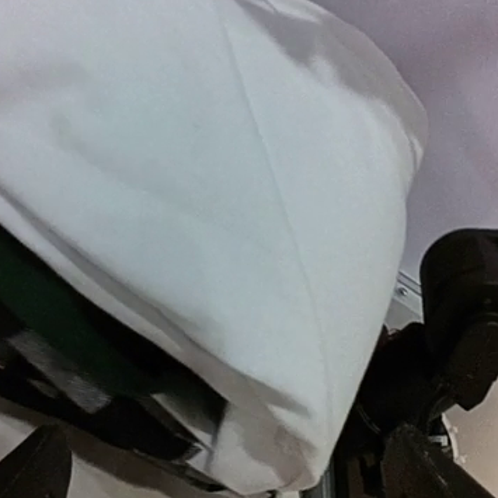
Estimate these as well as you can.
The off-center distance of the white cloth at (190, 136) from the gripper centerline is 1.2 centimeters to the left.
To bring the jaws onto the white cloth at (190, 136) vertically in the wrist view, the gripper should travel 4.5 centimeters up.
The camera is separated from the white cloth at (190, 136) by 14.8 centimeters.
